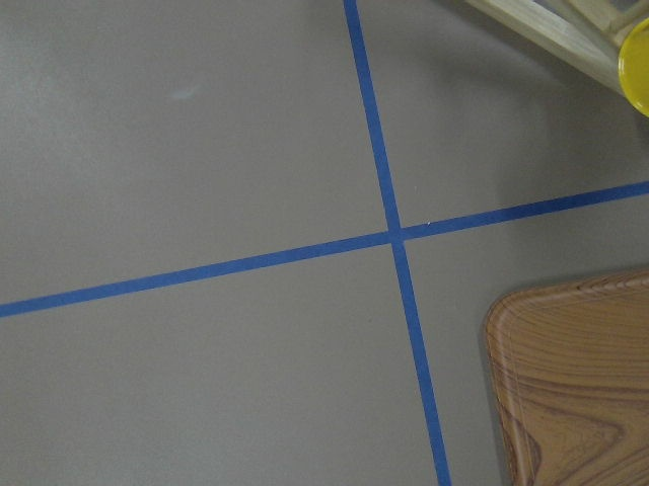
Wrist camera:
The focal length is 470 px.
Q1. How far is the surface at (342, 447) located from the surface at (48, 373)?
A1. approx. 23.9 centimetres

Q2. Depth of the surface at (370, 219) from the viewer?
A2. approx. 36.8 centimetres

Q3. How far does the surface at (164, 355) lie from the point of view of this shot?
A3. approx. 37.0 centimetres

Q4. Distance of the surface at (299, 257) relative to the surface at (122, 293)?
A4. approx. 14.2 centimetres

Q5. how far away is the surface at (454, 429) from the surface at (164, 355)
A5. approx. 23.4 centimetres

